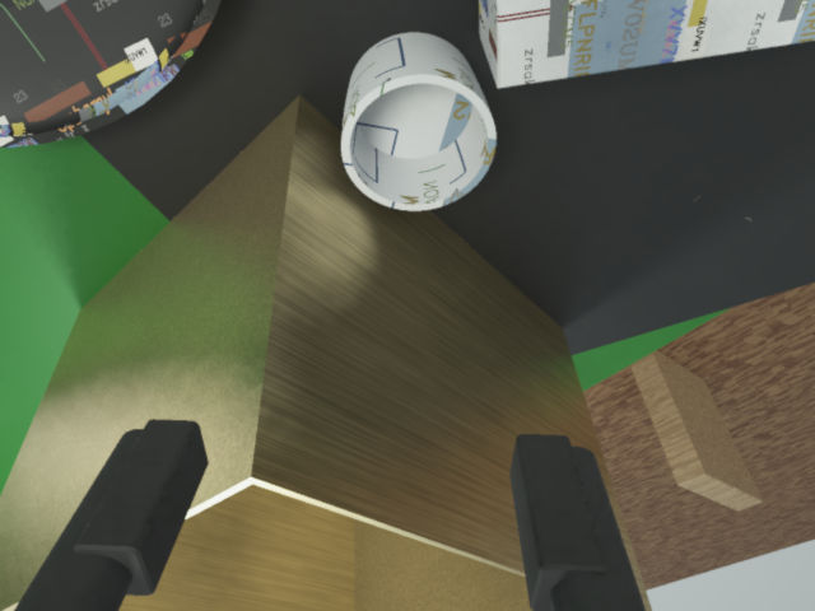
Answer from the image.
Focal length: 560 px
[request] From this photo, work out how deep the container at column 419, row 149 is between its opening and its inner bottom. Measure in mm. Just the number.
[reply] 31
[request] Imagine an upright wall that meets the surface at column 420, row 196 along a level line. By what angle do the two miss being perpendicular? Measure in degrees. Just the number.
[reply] 89
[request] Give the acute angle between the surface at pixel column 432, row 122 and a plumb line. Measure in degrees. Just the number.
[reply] 90
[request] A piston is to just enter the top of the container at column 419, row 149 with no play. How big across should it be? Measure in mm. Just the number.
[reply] 52
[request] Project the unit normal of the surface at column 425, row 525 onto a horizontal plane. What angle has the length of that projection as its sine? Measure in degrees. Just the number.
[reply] 90
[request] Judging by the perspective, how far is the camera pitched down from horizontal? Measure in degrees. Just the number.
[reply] 42
